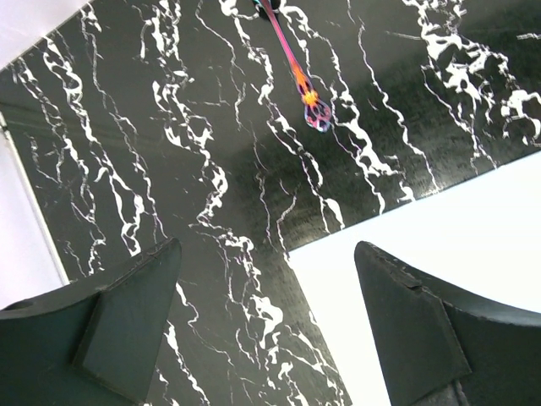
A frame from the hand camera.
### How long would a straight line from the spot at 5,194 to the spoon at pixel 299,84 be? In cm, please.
Roughly 42.1 cm in a straight line.

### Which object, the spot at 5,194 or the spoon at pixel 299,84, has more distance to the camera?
The spot at 5,194 is farther.

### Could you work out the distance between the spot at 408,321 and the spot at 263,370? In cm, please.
Around 30.3 cm, point to point.

